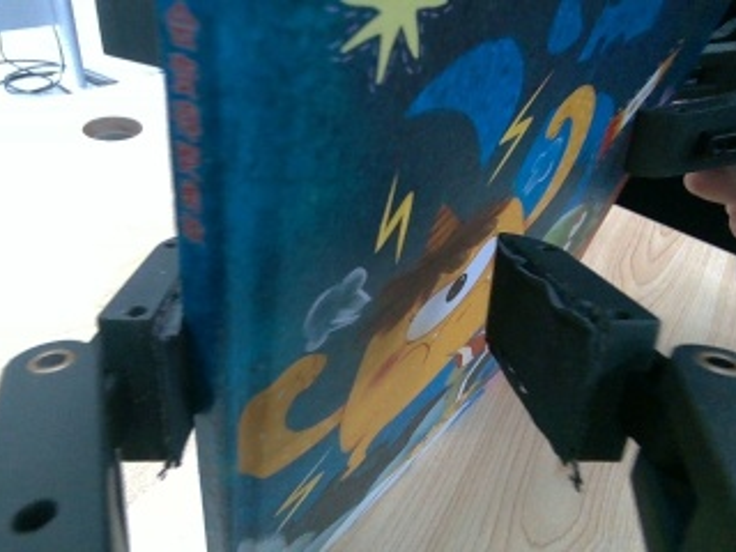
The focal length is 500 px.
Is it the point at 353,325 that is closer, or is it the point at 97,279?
the point at 353,325

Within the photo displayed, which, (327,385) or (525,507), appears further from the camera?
(525,507)

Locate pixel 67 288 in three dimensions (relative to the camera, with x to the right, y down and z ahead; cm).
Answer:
(-17.0, 0.7, 26.7)

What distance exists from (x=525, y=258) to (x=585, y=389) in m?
0.026

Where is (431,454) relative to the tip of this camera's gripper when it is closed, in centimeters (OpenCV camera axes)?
(2.9, 8.1, 12.2)

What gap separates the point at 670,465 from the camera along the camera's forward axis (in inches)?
2.65

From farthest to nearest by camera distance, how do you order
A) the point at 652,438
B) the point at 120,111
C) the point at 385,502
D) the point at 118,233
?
the point at 120,111, the point at 118,233, the point at 385,502, the point at 652,438

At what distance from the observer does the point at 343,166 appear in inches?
2.22

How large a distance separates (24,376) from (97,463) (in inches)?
0.81

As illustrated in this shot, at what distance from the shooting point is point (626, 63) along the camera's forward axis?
14.0 centimetres

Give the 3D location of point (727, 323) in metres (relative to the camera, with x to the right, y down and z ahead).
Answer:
(0.236, 0.031, 0.349)

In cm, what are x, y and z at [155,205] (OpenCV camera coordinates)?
(-15.1, -5.0, 34.1)

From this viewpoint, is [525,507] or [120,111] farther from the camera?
[120,111]

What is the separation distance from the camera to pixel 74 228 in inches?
12.08

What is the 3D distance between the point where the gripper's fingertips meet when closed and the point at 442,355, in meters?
0.045

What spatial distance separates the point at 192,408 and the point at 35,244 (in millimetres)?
282

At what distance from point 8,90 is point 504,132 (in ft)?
7.441

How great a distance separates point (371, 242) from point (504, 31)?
1.36 inches

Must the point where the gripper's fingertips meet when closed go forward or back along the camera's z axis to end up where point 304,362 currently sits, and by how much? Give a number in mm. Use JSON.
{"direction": "back", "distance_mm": 37}

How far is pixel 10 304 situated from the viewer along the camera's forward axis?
25.1 centimetres

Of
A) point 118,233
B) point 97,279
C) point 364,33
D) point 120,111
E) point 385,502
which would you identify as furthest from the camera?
point 120,111

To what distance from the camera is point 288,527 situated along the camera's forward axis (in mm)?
121

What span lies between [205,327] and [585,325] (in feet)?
0.173

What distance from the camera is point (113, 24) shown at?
1.791m

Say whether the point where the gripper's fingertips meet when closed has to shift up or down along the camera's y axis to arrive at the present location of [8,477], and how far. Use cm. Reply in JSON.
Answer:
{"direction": "down", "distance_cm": 1.9}

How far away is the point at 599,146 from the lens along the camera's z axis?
0.163m

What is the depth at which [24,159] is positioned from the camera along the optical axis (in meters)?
0.357
